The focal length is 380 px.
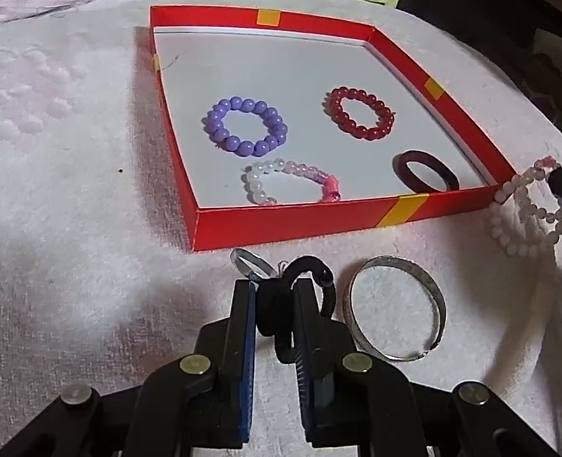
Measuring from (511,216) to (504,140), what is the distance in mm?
159

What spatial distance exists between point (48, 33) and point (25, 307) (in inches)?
11.89

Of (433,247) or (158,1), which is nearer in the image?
(433,247)

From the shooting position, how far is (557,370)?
0.658ft

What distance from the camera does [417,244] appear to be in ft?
0.77

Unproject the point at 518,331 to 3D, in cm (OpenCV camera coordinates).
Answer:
(15.4, 7.0, 20.8)

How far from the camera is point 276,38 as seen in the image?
363mm

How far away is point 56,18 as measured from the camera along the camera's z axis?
0.33m

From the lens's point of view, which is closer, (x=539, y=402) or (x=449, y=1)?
(x=539, y=402)

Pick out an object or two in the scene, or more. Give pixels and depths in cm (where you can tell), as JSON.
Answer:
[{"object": "pale beaded bracelet", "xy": [526, 217]}, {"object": "black ring", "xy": [312, 270]}, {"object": "red box", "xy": [420, 74], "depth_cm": 35.9}]

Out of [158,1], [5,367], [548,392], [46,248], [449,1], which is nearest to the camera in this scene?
[5,367]

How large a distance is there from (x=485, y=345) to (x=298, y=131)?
19.2cm

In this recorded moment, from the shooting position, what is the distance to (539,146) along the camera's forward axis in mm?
422

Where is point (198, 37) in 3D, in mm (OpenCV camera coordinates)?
(-80, -183, 328)

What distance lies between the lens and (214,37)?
33.4cm

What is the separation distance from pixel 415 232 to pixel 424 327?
2.68 inches

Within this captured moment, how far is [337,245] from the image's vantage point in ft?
0.71

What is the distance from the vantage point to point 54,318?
5.79 inches
